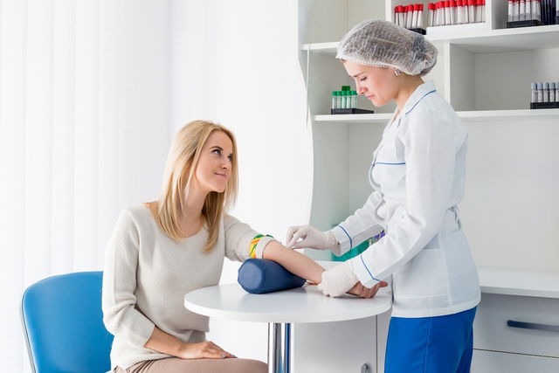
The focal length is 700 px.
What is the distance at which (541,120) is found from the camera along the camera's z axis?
8.08 ft

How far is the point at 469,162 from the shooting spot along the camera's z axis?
2.60m

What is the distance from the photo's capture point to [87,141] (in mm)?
2803

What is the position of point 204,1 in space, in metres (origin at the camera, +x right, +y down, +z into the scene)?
(-0.35, -0.87, 3.29)

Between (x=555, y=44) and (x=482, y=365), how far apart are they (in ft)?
3.69

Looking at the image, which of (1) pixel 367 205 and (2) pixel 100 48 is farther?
(2) pixel 100 48

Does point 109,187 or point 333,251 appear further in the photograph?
point 109,187

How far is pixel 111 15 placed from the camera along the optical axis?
2936mm

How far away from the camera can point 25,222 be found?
2.54 metres

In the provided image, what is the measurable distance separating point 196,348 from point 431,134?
827 mm

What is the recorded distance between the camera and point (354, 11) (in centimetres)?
285

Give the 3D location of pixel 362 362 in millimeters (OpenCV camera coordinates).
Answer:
(249, 528, 2094)

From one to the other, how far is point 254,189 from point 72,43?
1032 millimetres

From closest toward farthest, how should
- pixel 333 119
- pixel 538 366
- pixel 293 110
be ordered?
pixel 538 366, pixel 333 119, pixel 293 110

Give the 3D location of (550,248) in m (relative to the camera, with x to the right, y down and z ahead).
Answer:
(0.96, 0.22, 2.48)

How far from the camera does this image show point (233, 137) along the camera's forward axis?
6.77 feet

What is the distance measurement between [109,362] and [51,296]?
27 centimetres

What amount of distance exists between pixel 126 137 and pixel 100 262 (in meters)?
0.55

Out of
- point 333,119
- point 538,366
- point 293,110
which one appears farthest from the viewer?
point 293,110

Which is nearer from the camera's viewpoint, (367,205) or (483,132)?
(367,205)

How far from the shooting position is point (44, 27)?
2.59 m

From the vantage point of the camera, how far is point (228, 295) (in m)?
1.82

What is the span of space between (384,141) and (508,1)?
771 millimetres
